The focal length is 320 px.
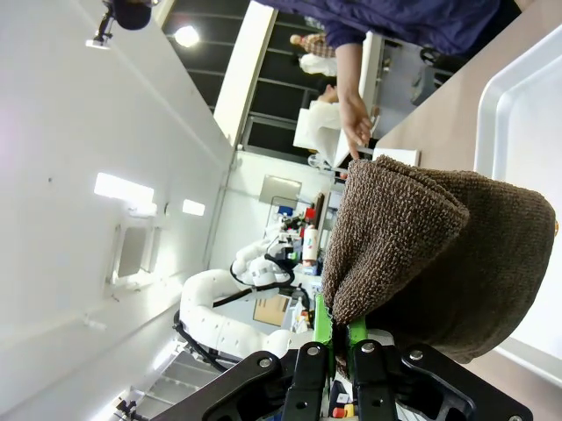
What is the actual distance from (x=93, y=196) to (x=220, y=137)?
353.0cm

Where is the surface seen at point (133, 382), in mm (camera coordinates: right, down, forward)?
(-1734, 1974, 3280)

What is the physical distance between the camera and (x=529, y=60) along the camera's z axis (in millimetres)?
270

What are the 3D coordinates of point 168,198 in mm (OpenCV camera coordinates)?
(-1292, -259, 3692)

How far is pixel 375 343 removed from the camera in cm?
9.8

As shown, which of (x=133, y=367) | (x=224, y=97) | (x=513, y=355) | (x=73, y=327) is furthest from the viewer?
(x=224, y=97)

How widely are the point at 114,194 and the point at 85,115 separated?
812 millimetres

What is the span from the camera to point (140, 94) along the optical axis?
252.3 centimetres

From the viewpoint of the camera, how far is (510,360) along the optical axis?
25.6 cm

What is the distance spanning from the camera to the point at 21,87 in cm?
119.2

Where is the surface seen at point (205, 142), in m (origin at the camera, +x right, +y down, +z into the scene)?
(-1.071, -1.174, 4.665)

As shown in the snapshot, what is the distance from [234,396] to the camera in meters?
0.09

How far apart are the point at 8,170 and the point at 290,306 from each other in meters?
2.82

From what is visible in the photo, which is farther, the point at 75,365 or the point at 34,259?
the point at 75,365

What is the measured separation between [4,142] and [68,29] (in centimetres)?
77.9

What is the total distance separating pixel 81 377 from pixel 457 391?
3028 millimetres

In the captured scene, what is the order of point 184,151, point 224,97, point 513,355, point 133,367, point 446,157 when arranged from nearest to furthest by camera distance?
point 513,355 < point 446,157 < point 133,367 < point 184,151 < point 224,97

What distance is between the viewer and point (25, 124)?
1.31m

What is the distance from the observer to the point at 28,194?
146.4 centimetres

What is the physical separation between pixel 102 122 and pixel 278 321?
2.57 metres

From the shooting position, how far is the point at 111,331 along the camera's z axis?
272.0 cm

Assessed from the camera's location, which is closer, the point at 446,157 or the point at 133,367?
the point at 446,157

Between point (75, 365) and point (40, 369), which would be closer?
point (40, 369)
